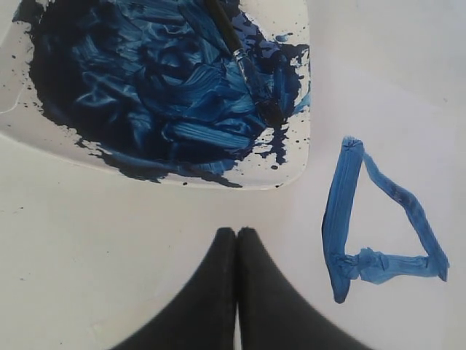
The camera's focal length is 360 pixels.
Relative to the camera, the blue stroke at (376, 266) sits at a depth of 28.2 cm.
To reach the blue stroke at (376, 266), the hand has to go right.
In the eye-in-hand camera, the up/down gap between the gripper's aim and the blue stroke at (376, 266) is 10.6 cm down.
